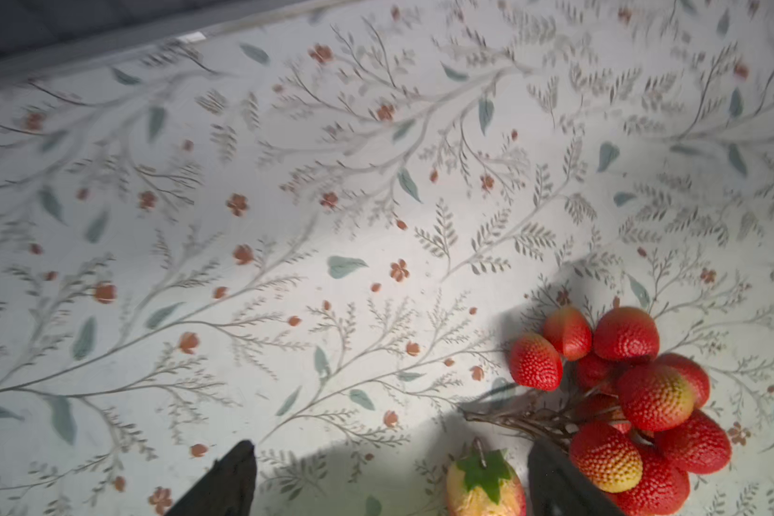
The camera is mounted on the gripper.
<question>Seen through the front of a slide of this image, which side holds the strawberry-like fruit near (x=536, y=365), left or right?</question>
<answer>right</answer>
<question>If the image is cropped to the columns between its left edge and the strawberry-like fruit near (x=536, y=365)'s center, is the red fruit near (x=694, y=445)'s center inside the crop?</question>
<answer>no</answer>
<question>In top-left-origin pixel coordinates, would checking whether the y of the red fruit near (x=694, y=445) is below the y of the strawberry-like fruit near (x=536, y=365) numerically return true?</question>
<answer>no</answer>
